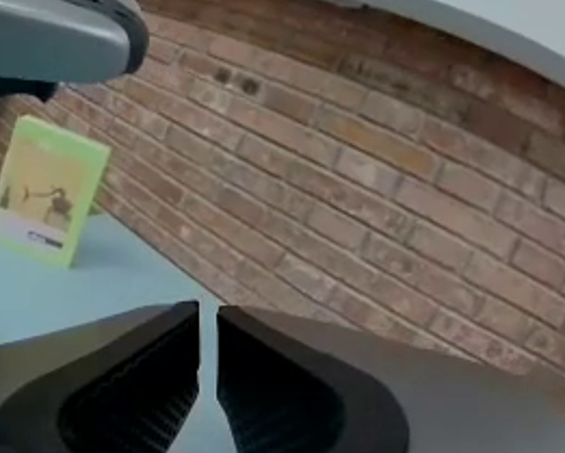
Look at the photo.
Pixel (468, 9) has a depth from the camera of 40.4 cm.
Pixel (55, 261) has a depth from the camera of 50.9 cm.
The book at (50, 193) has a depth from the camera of 45.6 cm.
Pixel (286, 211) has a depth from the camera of 66.6 cm.
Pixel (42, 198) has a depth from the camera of 45.3 cm.
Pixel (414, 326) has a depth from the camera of 64.0 cm.
